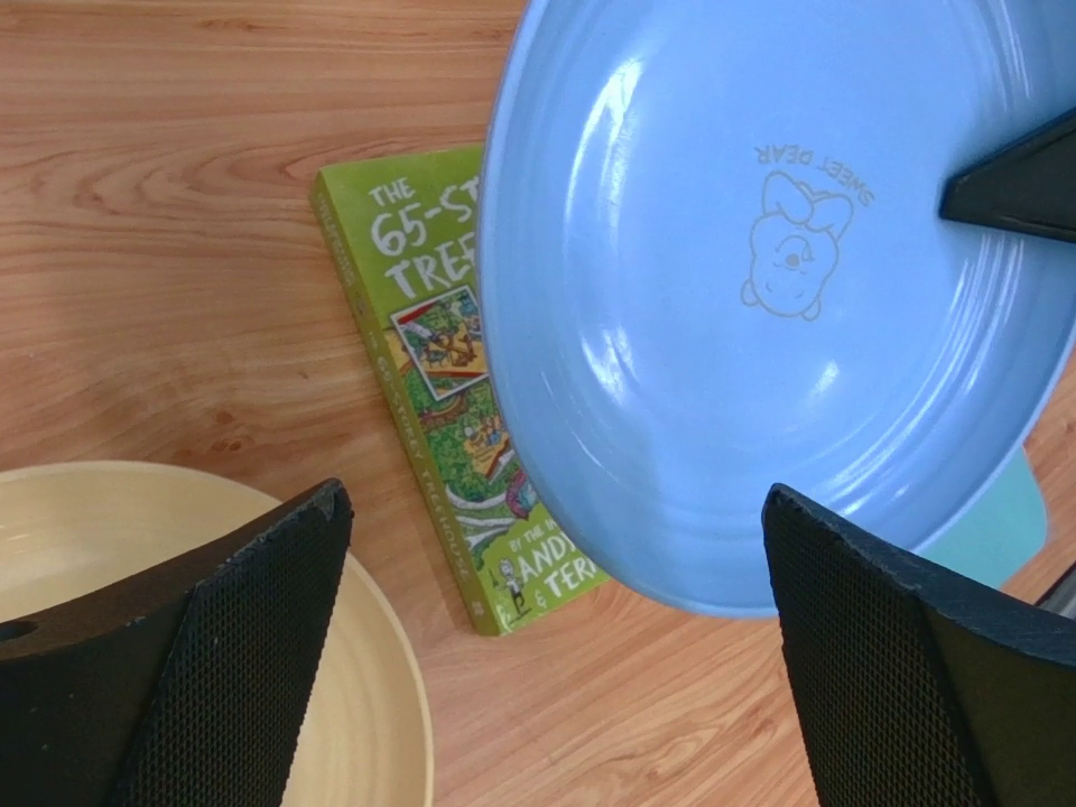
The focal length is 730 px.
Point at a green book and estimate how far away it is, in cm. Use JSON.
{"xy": [395, 203], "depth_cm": 29.8}
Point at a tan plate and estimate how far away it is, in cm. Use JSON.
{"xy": [26, 536], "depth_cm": 21.1}
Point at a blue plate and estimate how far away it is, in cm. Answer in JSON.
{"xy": [758, 332], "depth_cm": 19.1}
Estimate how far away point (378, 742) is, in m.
0.251
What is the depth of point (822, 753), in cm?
11.5
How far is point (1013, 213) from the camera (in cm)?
20.7
